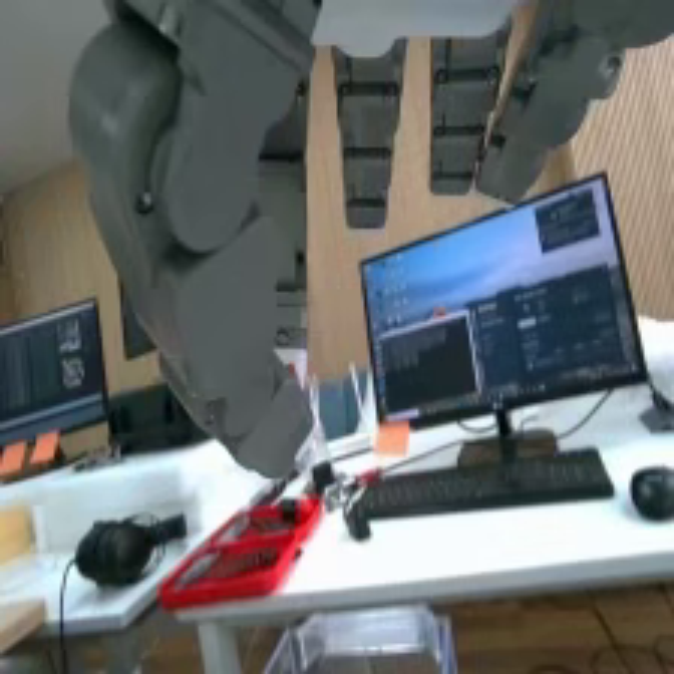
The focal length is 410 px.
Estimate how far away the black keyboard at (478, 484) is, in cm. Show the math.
Actual span ≈ 43.5 cm
Edges: (364, 495), (607, 472)
Span in the image = √((607 - 364)² + (495 - 472)²) = 244 px
Distance from the camera = focal length × actual span / span in the image = 410 × 43.5 / 244 = 73.1 cm
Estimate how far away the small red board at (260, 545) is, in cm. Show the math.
Actual span ≈ 26.7 cm
Edges: (193, 607), (312, 500)
Span in the image = √((312 - 193)² + (607 - 500)²) = 160 px
Distance from the camera = focal length × actual span / span in the image = 410 × 26.7 / 160 = 68.4 cm
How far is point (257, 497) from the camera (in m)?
1.164
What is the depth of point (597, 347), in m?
0.813
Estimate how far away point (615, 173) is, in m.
2.139
